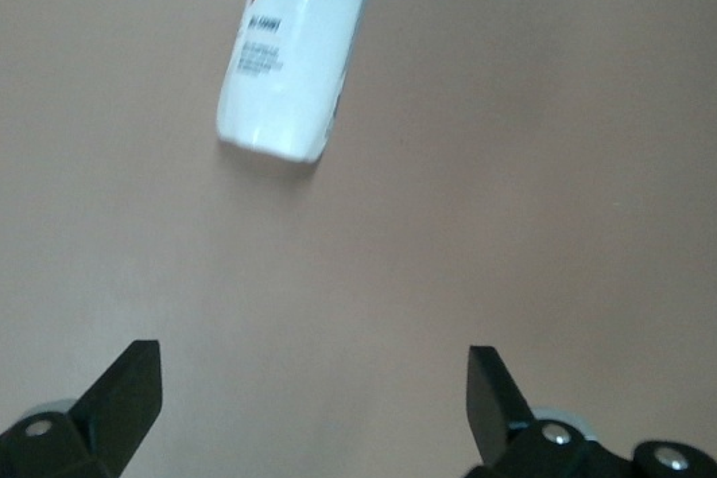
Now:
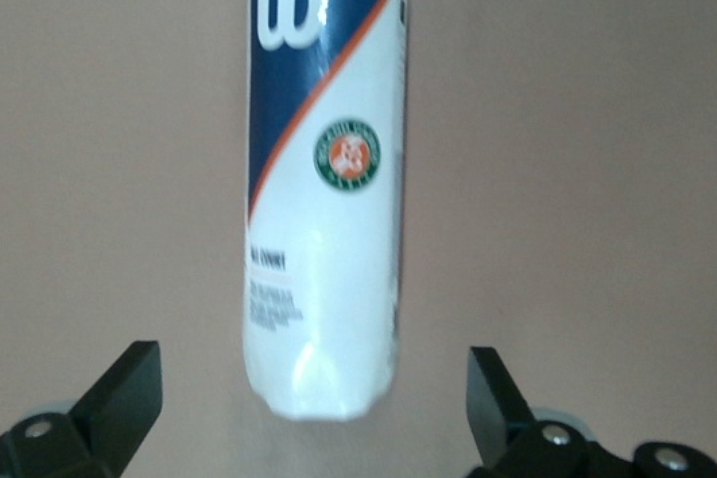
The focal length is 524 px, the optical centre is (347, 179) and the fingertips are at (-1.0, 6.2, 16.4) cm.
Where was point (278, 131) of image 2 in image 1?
out of view
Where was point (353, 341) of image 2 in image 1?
[311, 100]
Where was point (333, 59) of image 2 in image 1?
out of view
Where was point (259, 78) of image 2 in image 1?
out of view
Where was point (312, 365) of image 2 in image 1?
[277, 108]
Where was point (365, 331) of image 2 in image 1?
[321, 96]
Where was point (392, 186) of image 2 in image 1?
[361, 2]
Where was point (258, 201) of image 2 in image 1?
out of view
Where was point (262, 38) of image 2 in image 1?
out of view
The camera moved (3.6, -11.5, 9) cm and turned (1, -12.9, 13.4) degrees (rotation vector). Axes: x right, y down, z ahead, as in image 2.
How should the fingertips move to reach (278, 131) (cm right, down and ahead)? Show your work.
In image 1: out of view, so can't triangulate
Depth ~ 21.9 cm
Right of the camera = (x - centre x) * depth / focal length = (278 - 347) * 21.9 / 524 = -2.9 cm
Down from the camera = (y - centre y) * depth / focal length = (131 - 179) * 21.9 / 524 = -2.0 cm
Offset = (right, down, depth) - fingertips = (-2.9, -2.0, 21.9) - (-1.0, 6.2, 16.4) = (-1.9, -8.2, 5.5) cm
Between the fingers? no
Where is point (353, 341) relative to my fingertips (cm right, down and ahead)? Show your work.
In image 1: (311, 100)
Lens distortion: small
With the camera's turn undone = (311, 100) rotated by (-1, 12.9, -13.4) degrees = (412, 106)
Parallax in y = 106 - 341 = -235 px
Pixels from centre = 106 - 179 = -73 px
Depth = (focal length * move down - pixels from centre * move ahead) / parallax = (524 * (-11.5) - (-73) * 9) / (-235) = (-6026 - (-657)) / (-235) = -5369 / (-235) = 22.8 cm
Right of the camera = (x - centre x) * depth / focal length = (353 - 347) * 22.8 / 524 = 0.3 cm
Down from the camera = (y - centre y) * depth / focal length = (341 - 179) * 22.8 / 524 = 7.0 cm
Offset = (right, down, depth) - fingertips = (0.3, 7.0, 22.8) - (-1.0, 6.2, 16.4) = (1.3, 0.8, 6.4) cm
Between the fingers? no
